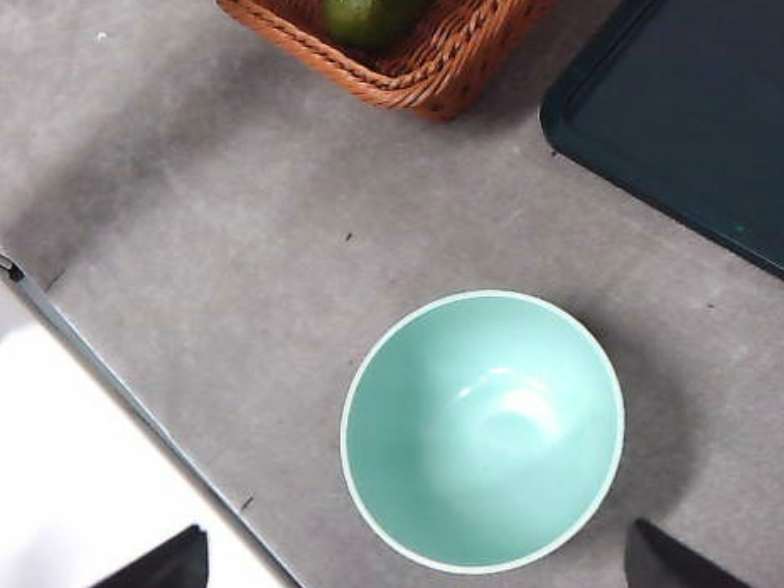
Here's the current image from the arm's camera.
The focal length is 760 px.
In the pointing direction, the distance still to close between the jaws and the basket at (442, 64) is 30 cm.
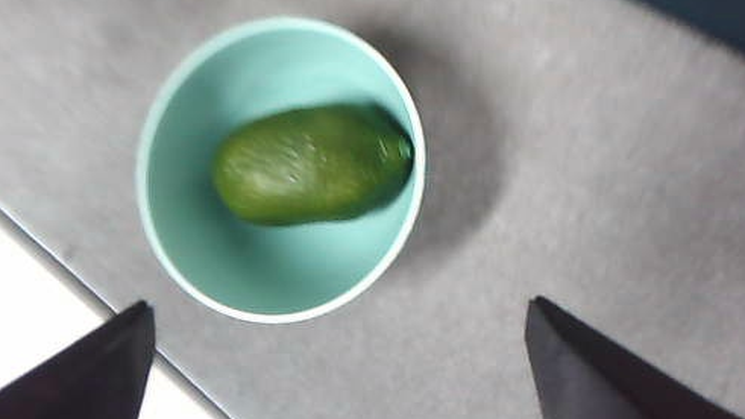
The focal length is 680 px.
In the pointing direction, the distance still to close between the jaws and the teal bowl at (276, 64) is 19 cm.
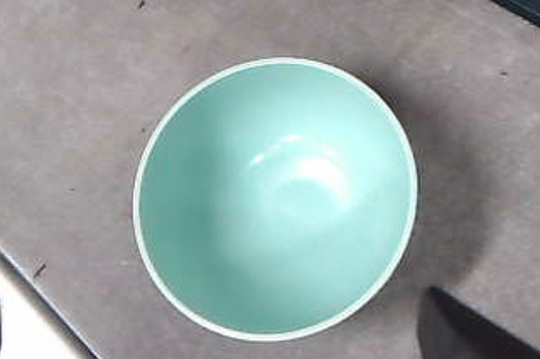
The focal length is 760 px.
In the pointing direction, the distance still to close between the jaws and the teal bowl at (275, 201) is 22 cm.
